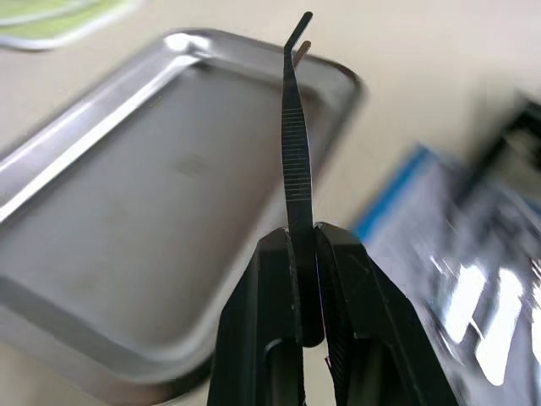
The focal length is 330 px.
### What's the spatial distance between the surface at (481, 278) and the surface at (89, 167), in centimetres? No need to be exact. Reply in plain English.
The actual distance between the surface at (481, 278) and the surface at (89, 167) is close to 28 cm.

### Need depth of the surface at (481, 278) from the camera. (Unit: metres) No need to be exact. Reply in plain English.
Measured from the camera, the surface at (481, 278) is 0.20 m away.

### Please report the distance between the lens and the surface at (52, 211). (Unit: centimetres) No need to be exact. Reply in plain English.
From the lens, the surface at (52, 211) is about 23 cm away.

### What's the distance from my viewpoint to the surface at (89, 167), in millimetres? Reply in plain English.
The camera sees the surface at (89, 167) at a depth of 249 mm.

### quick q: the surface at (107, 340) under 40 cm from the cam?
yes

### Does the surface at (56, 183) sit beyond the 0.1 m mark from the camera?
yes

